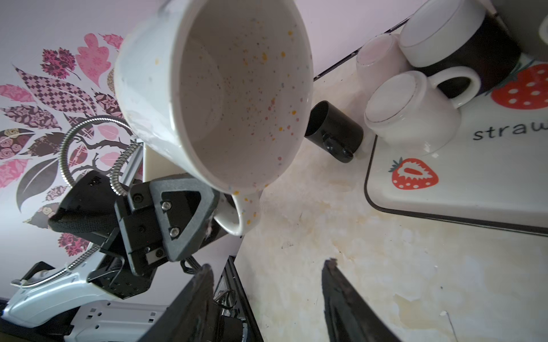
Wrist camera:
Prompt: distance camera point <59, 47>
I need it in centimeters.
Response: 57.1 cm.

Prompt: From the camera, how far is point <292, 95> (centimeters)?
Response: 12.3 cm.

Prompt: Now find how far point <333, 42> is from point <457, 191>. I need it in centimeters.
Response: 53.7 cm.

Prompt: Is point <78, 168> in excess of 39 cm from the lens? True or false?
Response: True.

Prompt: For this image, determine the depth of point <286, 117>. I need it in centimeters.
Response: 12.7 cm.

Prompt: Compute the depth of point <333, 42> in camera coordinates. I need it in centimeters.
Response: 59.7 cm.

